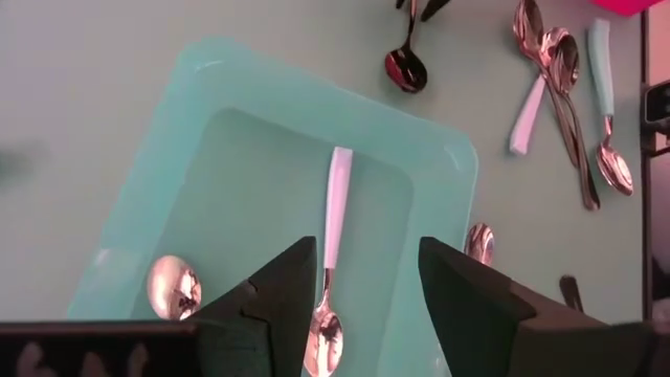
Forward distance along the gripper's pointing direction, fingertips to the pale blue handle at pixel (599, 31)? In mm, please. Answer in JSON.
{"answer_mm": 297}
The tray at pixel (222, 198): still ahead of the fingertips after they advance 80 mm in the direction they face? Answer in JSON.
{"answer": true}
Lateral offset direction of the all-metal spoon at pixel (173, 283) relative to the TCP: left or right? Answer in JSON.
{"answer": "left"}
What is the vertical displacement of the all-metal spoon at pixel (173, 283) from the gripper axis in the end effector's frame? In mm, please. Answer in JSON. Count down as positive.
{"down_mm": 68}
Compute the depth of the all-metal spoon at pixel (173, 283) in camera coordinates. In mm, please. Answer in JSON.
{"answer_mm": 207}
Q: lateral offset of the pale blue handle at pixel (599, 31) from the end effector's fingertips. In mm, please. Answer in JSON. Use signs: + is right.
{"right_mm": 266}
